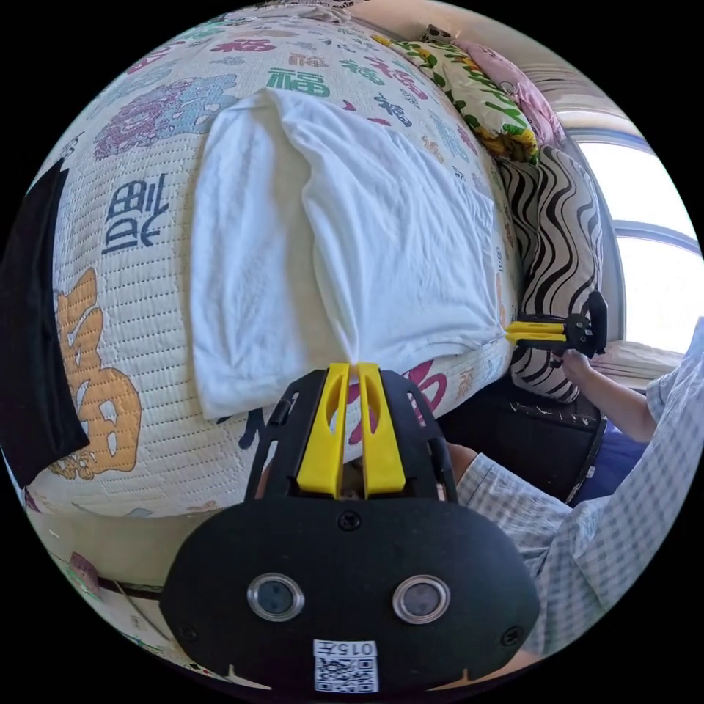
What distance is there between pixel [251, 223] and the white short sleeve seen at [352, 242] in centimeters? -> approx. 8.3 cm
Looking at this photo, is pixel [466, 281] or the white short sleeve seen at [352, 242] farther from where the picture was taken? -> pixel [466, 281]
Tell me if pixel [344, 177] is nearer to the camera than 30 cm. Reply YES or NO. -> YES
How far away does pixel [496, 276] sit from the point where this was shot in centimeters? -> approx. 38.0 cm
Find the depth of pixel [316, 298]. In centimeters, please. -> approx. 16.1 cm
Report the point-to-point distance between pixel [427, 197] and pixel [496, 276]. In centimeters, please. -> approx. 27.9 cm
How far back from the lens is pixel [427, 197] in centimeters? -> approx. 21.6 cm
